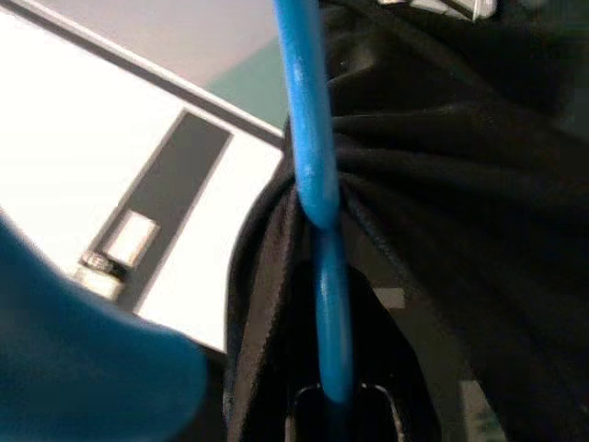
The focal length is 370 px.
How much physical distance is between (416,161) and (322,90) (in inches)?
1.35

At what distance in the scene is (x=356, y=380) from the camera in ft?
0.213

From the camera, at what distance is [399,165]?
0.089 meters

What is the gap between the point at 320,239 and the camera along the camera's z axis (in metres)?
0.070

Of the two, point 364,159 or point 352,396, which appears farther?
point 364,159

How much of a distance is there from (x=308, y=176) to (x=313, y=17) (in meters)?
0.028

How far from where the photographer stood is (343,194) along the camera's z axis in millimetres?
80

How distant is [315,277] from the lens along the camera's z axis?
0.224 feet

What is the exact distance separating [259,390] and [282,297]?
0.017m

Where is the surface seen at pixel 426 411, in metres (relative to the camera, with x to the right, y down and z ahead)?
(0.023, 0.034, 0.064)

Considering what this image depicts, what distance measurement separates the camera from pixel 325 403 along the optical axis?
0.065 m

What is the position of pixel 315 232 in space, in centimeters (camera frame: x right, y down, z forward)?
(0.4, 0.3, 7.1)

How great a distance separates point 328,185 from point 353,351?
31 mm

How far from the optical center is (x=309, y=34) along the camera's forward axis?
0.064m

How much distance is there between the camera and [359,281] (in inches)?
3.07

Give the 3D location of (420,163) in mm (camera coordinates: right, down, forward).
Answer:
(30, -12, 90)

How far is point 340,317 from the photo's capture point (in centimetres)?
6.4
